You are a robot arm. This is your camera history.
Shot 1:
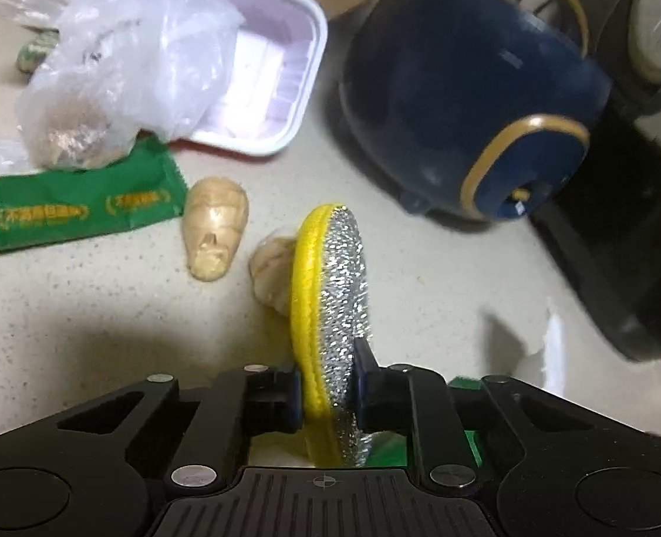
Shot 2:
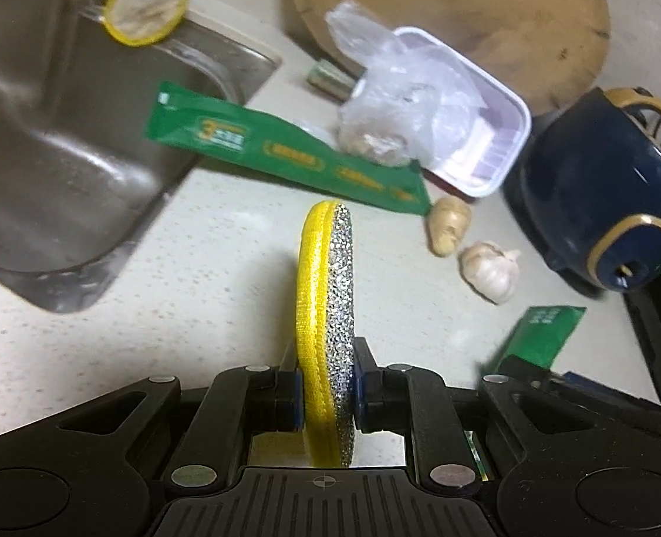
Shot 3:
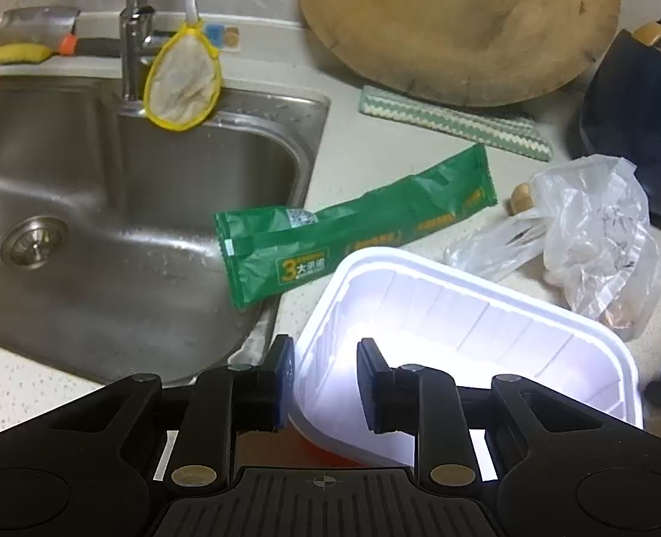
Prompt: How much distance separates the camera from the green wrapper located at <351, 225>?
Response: 27.8 cm

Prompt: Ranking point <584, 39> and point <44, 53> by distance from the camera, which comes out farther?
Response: Point <44, 53>

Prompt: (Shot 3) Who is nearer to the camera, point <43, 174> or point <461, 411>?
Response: Point <461, 411>

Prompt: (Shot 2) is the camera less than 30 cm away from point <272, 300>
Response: Yes

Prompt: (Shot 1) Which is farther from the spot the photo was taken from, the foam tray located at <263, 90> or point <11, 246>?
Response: The foam tray located at <263, 90>

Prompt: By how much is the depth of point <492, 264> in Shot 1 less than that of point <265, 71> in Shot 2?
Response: 8.0 cm

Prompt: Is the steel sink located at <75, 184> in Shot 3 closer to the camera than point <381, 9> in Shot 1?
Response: No

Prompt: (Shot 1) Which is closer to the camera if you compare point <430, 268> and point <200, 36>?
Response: Point <200, 36>

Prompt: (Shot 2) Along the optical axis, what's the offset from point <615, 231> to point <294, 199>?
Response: -6.1 cm

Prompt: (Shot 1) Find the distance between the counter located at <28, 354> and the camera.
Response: 15.1 cm

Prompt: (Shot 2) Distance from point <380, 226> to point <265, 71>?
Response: 24.0 cm

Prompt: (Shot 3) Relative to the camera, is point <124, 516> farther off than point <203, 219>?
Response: No

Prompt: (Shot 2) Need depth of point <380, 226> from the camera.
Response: 34.2 cm

